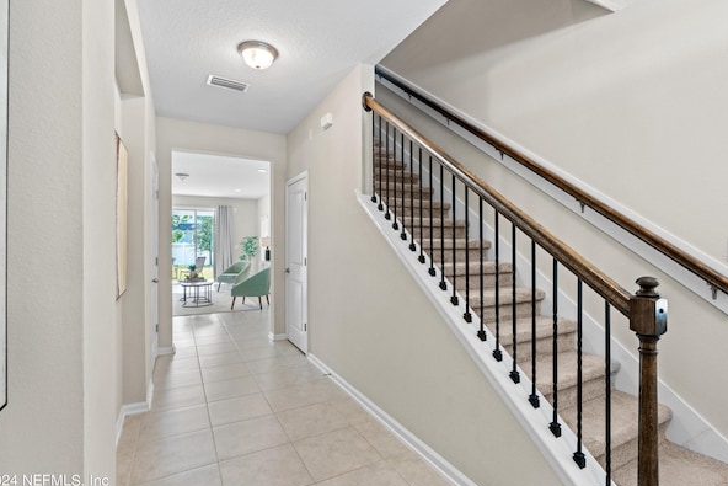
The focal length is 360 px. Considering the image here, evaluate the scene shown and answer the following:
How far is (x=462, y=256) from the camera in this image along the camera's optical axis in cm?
279

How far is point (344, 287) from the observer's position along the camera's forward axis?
3.15m

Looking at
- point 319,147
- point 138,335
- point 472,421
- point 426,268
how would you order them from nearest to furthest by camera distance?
point 472,421 < point 426,268 < point 138,335 < point 319,147

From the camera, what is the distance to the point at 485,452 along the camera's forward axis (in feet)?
5.81

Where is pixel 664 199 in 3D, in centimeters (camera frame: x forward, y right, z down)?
(199, 166, -24)

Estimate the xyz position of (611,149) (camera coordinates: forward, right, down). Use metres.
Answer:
(2.21, 1.52, -0.57)

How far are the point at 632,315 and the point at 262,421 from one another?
236 centimetres

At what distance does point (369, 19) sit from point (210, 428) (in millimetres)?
2922

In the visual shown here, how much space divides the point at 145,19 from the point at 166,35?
0.17m

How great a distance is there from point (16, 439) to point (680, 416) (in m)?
2.74

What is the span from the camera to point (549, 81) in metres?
2.58

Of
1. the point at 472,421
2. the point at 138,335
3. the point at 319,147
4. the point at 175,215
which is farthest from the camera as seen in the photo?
the point at 175,215

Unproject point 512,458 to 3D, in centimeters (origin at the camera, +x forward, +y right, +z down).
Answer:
(164, 67, 98)

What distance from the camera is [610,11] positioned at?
223 centimetres

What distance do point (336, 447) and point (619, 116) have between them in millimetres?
2673

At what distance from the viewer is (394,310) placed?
97.3 inches

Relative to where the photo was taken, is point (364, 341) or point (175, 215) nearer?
point (364, 341)

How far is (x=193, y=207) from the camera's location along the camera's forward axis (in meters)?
10.7

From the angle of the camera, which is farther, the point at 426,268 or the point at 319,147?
the point at 319,147

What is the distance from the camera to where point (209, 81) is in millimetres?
3130

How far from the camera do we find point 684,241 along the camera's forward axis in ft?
6.24

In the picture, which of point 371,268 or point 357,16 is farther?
point 371,268

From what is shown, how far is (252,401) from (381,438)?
1.13 meters
